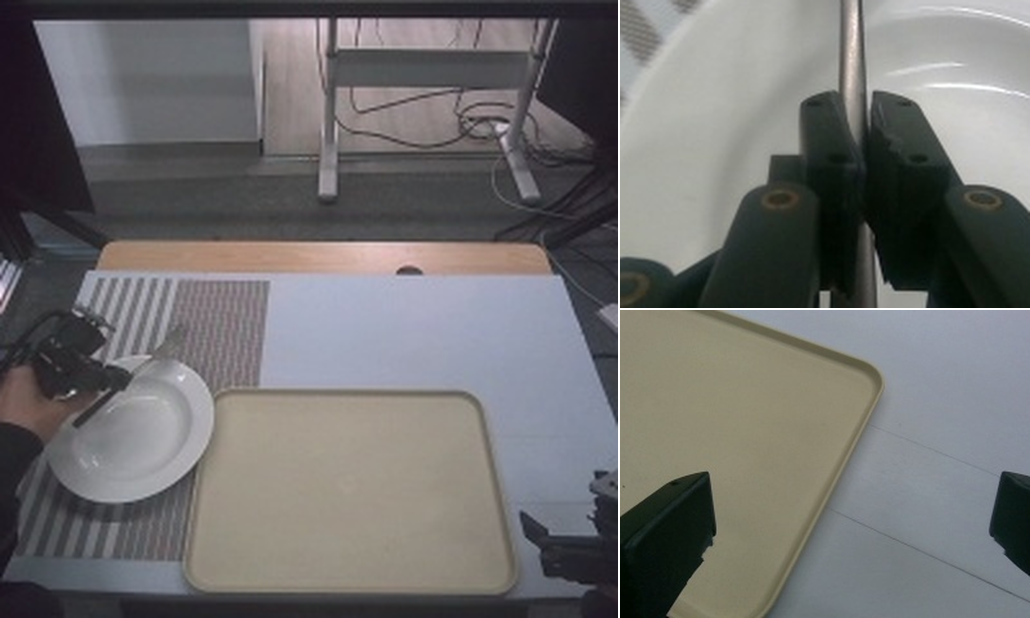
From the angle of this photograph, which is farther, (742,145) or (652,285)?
(742,145)

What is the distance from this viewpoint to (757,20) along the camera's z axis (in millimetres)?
132

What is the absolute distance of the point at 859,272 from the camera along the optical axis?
0.091 m

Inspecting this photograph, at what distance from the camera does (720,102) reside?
0.131 meters

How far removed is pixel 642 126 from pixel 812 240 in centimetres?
7.6

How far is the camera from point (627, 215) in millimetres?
122

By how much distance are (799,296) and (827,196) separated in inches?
1.06

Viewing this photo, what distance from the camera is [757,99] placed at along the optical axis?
0.134 meters

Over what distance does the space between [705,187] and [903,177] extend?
6.7 cm

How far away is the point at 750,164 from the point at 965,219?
0.255ft

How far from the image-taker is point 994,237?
0.070m

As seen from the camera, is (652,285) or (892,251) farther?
(892,251)

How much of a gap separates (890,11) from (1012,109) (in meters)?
0.056

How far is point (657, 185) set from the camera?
12.5cm

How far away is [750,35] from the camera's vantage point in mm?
132

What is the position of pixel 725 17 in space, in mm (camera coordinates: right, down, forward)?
(-28, -38, 130)

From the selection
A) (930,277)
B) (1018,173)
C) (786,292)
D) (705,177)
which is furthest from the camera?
(1018,173)

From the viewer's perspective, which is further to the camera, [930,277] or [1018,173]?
[1018,173]

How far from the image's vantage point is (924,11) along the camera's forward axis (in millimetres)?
143

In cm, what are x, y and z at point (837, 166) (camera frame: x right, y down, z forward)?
(0.2, 0.2, 8.2)

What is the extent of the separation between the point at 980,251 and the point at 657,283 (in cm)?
4.6

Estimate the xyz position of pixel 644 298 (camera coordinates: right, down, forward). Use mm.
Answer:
(-24, 19, 61)

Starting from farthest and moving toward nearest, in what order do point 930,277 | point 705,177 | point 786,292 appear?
point 705,177, point 930,277, point 786,292
